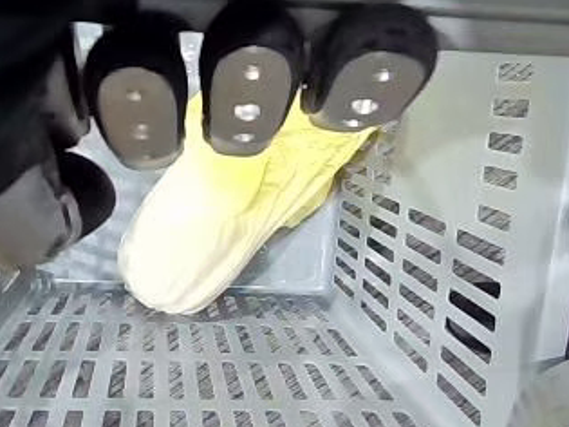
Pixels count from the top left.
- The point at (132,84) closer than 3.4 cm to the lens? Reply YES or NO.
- NO
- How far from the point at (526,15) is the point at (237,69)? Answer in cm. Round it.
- I get 4 cm.
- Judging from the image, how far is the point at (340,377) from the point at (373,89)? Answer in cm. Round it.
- They're about 25 cm apart.
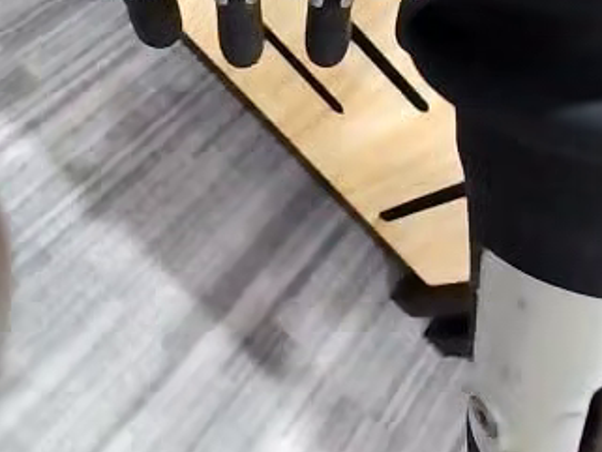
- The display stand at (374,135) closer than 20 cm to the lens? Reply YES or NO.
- NO
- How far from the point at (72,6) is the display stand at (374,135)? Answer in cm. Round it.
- I get 39 cm.
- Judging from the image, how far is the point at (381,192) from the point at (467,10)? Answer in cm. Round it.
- They're about 54 cm apart.
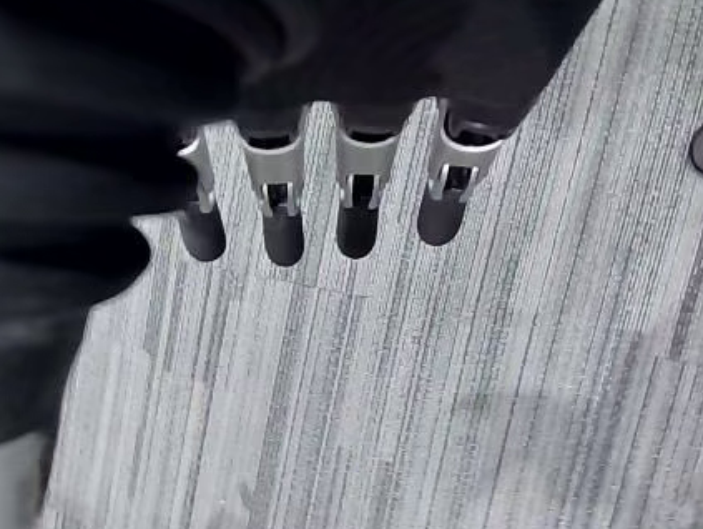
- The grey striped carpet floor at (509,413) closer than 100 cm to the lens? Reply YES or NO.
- YES
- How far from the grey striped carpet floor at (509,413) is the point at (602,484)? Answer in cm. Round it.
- I get 11 cm.
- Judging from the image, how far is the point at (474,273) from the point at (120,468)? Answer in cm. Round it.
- They're about 64 cm apart.
